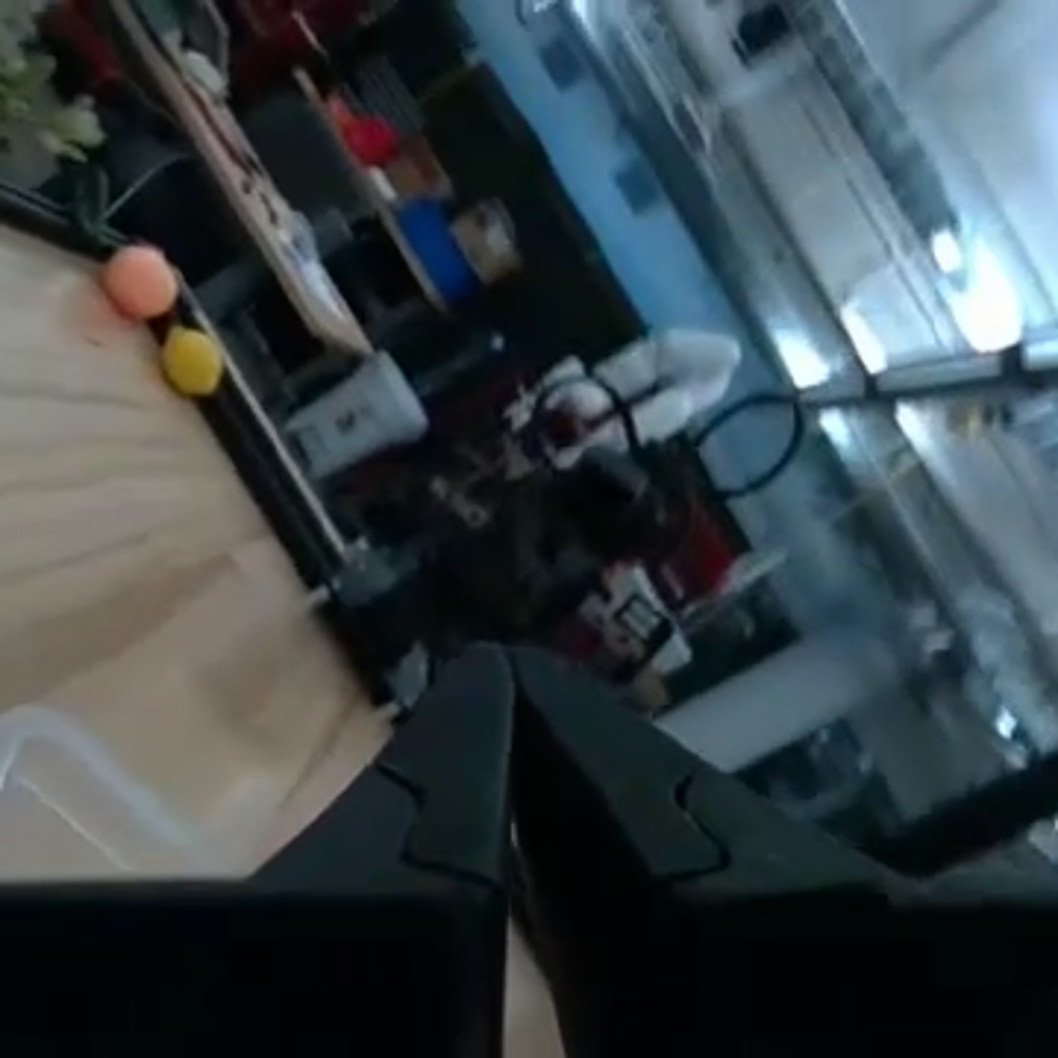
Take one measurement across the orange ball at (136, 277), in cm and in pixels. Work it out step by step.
Real size ≈ 5.6 cm
Edges: (113, 254), (169, 310)
Size in pixels = √((169 - 113)² + (310 - 254)²) = 79 px
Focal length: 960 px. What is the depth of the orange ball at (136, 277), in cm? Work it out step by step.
Depth = focal length × real size / size in pixels = 960 × 5.6 / 79 = 68.1 cm
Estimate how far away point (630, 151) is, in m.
4.44
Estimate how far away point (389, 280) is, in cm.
458.5
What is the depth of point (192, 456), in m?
0.69
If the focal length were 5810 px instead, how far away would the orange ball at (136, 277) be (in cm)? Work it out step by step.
Depth = focal length × real size / size in pixels = 5810 × 5.6 / 79 = 411.8 cm
